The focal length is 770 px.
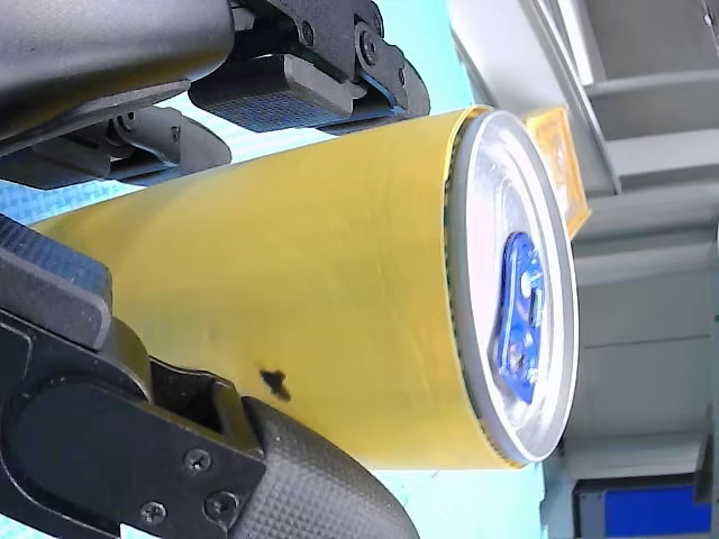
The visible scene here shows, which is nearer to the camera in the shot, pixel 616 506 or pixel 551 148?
pixel 551 148

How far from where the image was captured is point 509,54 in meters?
1.926

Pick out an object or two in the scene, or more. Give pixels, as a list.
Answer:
- yellow can [338,304]

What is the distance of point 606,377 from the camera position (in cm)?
239.9

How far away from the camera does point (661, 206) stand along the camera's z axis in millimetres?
2136

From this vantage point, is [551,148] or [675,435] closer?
[551,148]

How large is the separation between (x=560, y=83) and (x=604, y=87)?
381mm

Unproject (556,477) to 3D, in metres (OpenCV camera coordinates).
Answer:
(0.869, 0.593, 2.473)

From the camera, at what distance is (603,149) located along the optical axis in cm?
217.0

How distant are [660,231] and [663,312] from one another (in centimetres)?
27.6

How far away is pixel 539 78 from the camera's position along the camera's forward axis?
197.6 centimetres

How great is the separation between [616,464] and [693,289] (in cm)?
68.8

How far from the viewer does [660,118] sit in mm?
2338

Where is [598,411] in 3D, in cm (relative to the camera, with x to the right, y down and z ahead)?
(100.5, 36.0, 244.3)

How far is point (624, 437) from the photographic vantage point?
240.8 cm

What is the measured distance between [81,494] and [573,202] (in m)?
1.785

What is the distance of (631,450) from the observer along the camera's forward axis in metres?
2.393
